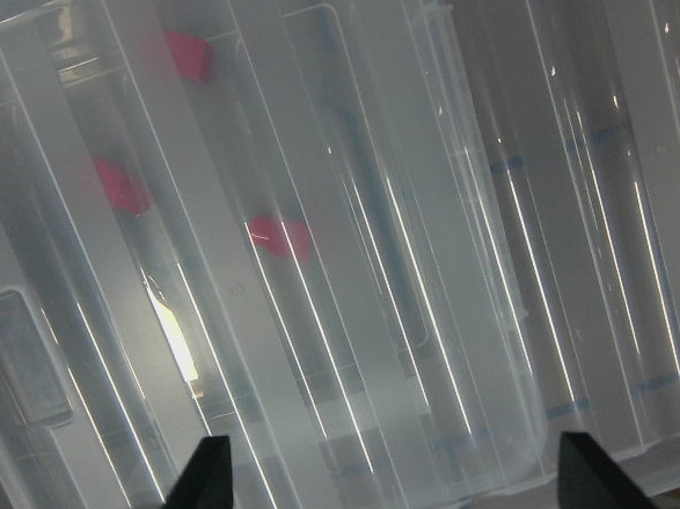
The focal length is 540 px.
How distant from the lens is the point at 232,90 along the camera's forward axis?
28.4 cm

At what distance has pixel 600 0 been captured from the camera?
0.890ft

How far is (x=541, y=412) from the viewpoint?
31.4 centimetres

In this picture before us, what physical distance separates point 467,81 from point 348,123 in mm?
67

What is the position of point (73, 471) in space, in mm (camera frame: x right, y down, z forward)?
(-158, 129, 322)

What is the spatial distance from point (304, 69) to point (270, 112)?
0.094 ft

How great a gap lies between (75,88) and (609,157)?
11.30 inches

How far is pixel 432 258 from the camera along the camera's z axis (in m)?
0.300

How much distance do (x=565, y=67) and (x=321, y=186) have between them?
0.474ft

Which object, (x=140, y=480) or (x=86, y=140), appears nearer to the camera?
(x=86, y=140)

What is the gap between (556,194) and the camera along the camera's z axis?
0.291 metres

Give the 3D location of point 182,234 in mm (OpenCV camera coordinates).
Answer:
(-86, -11, 296)

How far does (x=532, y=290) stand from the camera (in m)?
0.301

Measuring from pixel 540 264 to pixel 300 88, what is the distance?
0.538 ft

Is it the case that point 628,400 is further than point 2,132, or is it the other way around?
point 628,400

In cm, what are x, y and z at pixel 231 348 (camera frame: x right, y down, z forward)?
(-6.2, 5.4, 30.8)

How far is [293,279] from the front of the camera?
11.88 inches

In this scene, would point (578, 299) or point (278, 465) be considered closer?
point (578, 299)

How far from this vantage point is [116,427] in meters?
0.316

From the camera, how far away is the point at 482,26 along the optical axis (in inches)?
10.90

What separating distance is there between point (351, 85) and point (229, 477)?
0.207m

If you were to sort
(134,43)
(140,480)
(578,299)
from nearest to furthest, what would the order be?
(134,43), (578,299), (140,480)

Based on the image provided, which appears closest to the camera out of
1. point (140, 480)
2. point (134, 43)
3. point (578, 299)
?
point (134, 43)
